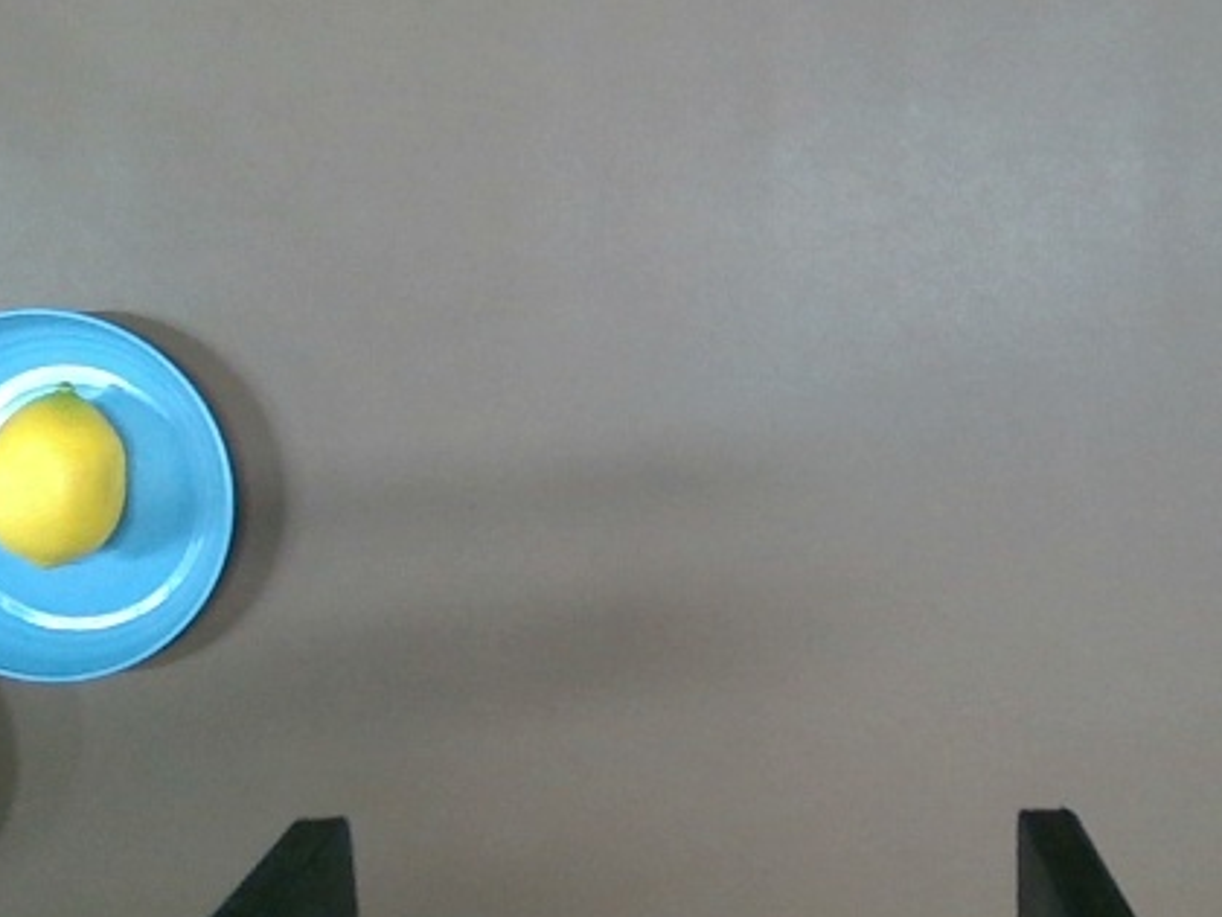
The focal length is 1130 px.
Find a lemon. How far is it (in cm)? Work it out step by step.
Position in the image: (56, 475)
Opposite edges: (19, 412), (89, 552)
Size in pixels = sqrt((89 - 19)^2 + (552 - 412)^2) = 157 px
Physical size: about 7.7 cm
Depth = focal length * physical size / size in pixels = 1130 * 7.7 / 157 = 55.4 cm
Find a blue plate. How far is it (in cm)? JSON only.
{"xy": [167, 560], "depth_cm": 60.2}
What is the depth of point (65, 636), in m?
0.602
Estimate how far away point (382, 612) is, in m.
0.614
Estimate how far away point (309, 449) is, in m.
0.608
